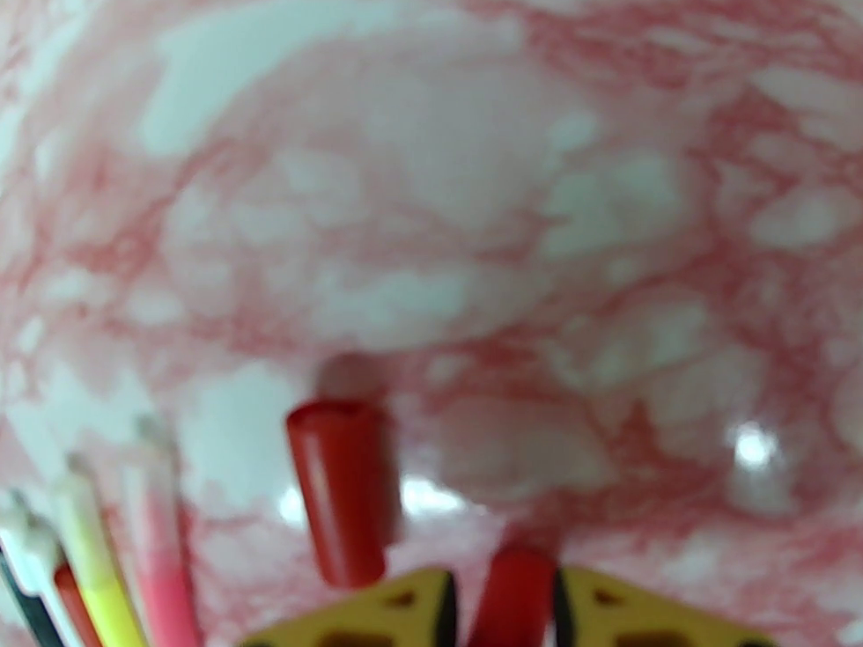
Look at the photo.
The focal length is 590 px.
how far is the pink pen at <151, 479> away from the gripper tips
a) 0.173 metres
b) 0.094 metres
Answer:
b) 0.094 metres
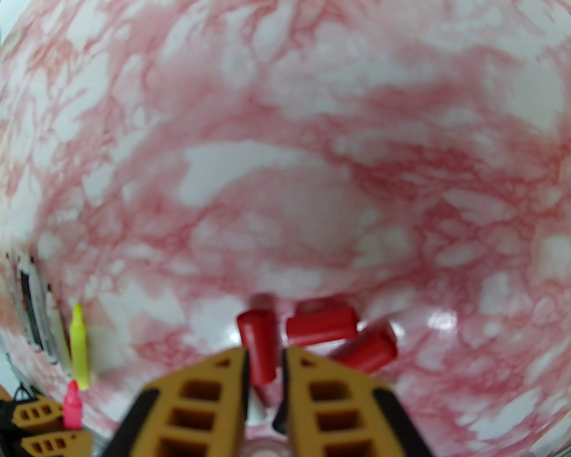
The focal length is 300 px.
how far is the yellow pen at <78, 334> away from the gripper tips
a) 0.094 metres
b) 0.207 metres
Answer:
b) 0.207 metres
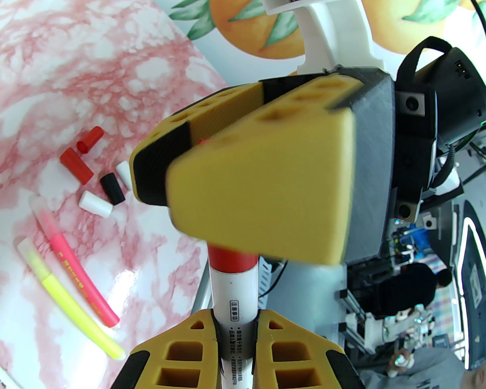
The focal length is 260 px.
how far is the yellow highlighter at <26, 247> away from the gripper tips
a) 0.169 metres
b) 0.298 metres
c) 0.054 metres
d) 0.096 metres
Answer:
a) 0.169 metres
